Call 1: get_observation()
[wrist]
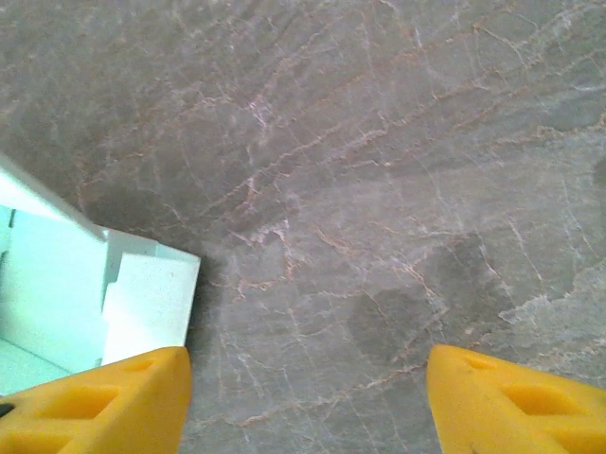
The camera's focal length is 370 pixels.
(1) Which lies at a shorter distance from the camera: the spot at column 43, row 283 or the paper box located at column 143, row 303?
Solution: the paper box located at column 143, row 303
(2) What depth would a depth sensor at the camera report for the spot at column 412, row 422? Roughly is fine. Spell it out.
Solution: one hundred sixty-six millimetres
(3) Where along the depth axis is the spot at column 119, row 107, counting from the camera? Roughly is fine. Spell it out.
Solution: two hundred fifty-two millimetres
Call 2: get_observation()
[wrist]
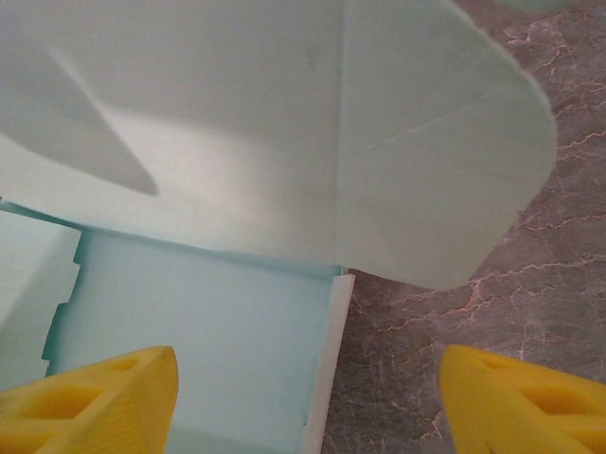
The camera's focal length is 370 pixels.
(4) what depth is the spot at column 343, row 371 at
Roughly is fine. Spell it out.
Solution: one hundred sixty millimetres
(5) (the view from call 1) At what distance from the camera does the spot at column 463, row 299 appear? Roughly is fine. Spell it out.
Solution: one hundred sixty-three millimetres
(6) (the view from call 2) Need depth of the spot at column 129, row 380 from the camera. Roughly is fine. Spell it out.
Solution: seventy-two millimetres
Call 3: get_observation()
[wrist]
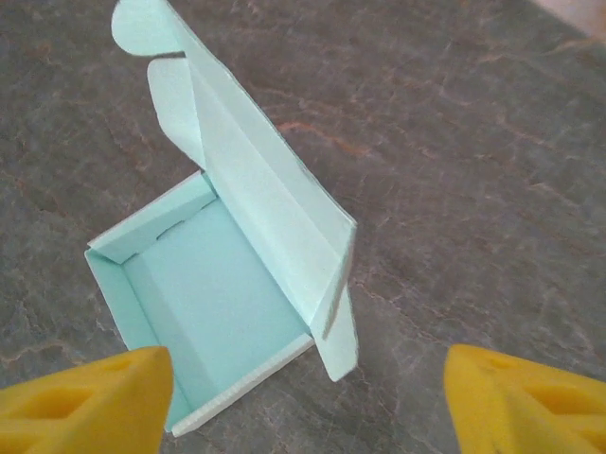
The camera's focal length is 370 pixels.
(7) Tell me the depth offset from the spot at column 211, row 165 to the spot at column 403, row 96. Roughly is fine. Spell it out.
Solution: eighty millimetres
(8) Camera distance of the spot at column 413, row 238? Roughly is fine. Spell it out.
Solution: two hundred eighty-nine millimetres
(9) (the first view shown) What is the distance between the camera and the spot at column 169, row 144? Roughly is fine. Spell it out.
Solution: two hundred thirty-three millimetres
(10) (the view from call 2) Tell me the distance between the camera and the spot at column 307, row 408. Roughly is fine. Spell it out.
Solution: one hundred fifty-nine millimetres
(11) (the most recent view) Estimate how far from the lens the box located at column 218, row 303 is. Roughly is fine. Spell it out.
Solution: two hundred eighty-six millimetres
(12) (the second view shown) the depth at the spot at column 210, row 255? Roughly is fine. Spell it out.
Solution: one hundred seventy-eight millimetres
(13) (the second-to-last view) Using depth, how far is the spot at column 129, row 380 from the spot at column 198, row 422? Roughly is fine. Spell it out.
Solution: one hundred nine millimetres
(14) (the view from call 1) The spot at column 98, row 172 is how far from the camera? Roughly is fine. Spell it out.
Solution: two hundred fifty-four millimetres
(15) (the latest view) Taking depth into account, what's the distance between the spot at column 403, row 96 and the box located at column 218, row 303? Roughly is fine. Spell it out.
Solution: two hundred forty-five millimetres
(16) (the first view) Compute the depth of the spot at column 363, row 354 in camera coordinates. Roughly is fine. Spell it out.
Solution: one hundred seventy-seven millimetres
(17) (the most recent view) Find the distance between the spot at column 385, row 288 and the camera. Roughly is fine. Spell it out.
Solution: two hundred seventy-seven millimetres
